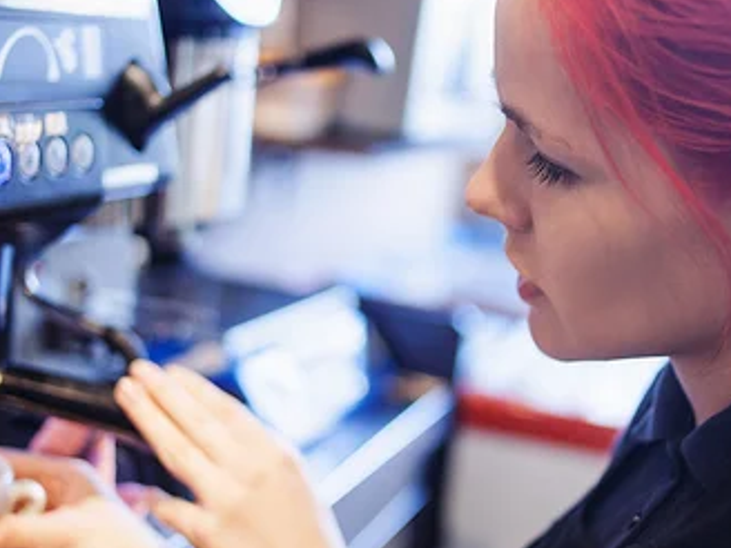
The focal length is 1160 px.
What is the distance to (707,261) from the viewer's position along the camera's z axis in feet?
1.95

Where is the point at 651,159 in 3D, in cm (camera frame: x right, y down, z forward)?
(14, -6, 58)

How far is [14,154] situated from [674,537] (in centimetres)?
42

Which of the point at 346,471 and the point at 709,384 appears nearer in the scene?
the point at 709,384

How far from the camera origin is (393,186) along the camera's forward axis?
2.31m

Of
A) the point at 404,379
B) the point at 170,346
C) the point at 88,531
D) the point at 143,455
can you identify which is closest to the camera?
the point at 88,531

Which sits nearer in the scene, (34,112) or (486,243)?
(34,112)

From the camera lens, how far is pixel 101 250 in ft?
3.99

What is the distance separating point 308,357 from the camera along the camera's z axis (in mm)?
1351

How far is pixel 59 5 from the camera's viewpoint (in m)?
0.67

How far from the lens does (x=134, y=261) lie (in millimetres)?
1312

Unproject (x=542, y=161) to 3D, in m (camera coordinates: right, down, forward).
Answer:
(0.10, -0.06, 0.63)

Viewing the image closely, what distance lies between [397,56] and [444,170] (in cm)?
91

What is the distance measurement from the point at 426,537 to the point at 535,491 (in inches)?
6.9

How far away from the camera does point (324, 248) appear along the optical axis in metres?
2.03

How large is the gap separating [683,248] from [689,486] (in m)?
0.17

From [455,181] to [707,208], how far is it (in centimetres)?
214

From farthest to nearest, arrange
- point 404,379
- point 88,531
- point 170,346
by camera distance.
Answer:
point 404,379
point 170,346
point 88,531

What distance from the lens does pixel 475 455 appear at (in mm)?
1695

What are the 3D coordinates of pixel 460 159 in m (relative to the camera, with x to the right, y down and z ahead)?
(0.22, -0.26, 2.63)

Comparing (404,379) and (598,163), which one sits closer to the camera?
(598,163)

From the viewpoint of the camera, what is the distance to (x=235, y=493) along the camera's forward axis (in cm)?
72

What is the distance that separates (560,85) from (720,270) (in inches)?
5.0
